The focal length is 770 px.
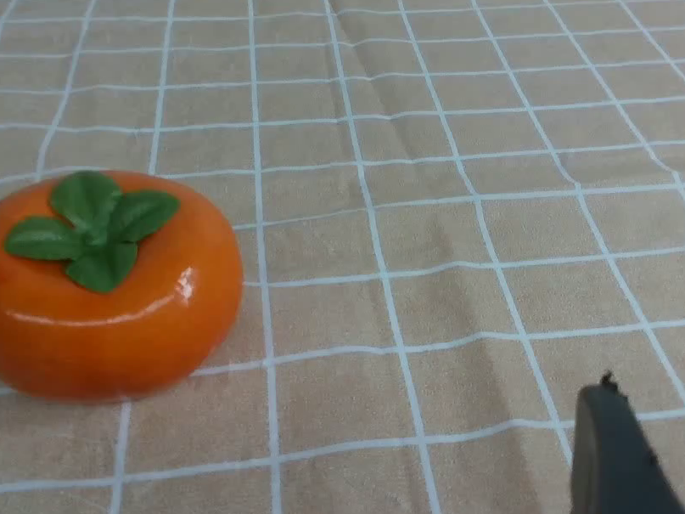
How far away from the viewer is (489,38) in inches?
18.22

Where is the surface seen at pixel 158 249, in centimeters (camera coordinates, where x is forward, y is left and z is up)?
(24.1, 5.7, 0.2)

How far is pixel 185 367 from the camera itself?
0.810 ft

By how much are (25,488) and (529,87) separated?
12.32 inches

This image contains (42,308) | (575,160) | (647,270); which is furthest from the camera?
(575,160)

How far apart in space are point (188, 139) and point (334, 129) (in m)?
0.071

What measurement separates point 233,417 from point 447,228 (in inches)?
4.97

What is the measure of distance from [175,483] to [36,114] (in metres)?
0.233

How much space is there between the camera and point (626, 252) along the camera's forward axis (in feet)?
1.044

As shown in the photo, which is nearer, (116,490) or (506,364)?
(116,490)

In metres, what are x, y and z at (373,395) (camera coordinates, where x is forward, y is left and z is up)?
(0.266, -0.011, -0.048)

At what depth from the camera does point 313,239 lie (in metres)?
0.327

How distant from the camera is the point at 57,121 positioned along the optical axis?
0.393 metres

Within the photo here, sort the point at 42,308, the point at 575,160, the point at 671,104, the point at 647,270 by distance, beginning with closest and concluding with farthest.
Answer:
the point at 42,308 < the point at 647,270 < the point at 575,160 < the point at 671,104

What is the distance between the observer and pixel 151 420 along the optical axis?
260 mm

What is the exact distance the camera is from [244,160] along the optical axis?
0.369 meters

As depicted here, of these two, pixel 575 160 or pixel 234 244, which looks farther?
pixel 575 160

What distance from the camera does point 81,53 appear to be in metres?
0.445

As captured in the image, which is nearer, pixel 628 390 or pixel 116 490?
pixel 116 490

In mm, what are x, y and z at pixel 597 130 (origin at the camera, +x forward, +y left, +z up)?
(388, -131, 65)

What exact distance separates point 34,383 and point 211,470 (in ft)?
0.195

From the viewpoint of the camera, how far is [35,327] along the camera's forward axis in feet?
0.753

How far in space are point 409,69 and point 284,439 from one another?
0.826 ft
